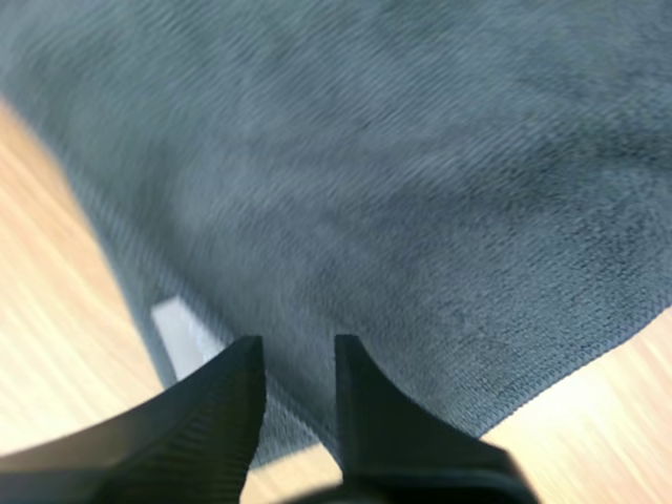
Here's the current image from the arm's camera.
- depth to the towel at (x=399, y=188): 13.8 cm
- the spot at pixel (x=4, y=245) depth: 15.0 cm
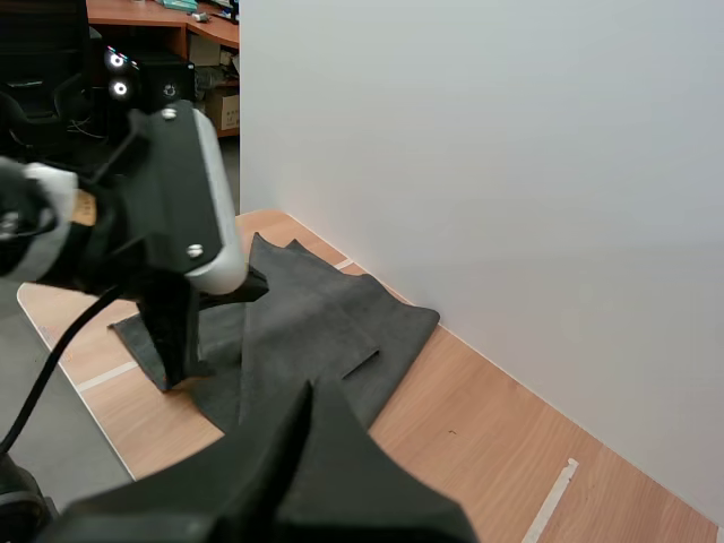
- depth to the towel at (x=329, y=317): 64.1 cm
- the spot at pixel (x=112, y=424) depth: 45.3 cm
